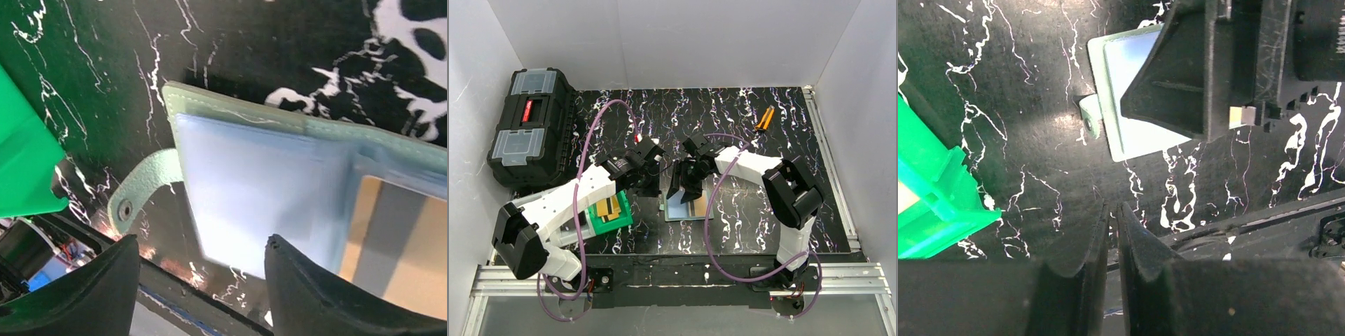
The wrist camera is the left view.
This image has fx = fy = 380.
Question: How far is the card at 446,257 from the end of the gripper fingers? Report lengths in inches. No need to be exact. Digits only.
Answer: 4

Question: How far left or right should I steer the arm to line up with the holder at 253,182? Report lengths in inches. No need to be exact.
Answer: right 1

